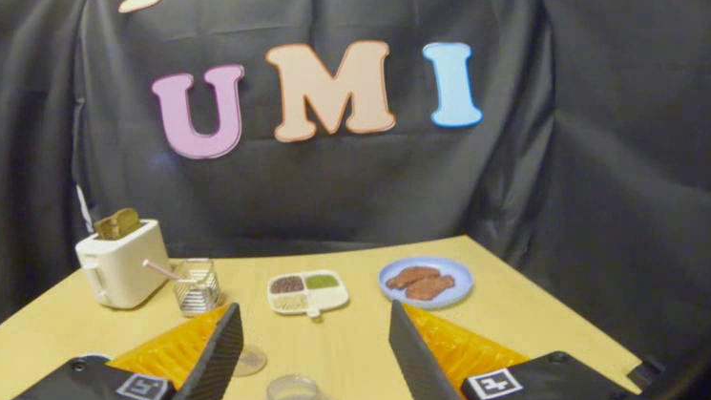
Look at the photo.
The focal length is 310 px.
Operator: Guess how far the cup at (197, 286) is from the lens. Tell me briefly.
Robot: It's roughly 488 millimeters from the lens.
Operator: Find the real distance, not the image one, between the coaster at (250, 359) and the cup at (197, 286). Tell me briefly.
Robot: Looks like 192 millimeters.
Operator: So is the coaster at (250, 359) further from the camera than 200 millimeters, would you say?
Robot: yes
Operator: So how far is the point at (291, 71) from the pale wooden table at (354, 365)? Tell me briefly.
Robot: 819 millimeters
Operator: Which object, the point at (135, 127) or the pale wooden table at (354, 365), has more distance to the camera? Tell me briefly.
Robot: The point at (135, 127) sits farther back.
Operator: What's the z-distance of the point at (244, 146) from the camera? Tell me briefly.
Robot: The point at (244, 146) sits about 850 millimeters away.
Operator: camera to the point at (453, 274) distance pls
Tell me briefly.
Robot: Around 635 millimeters.
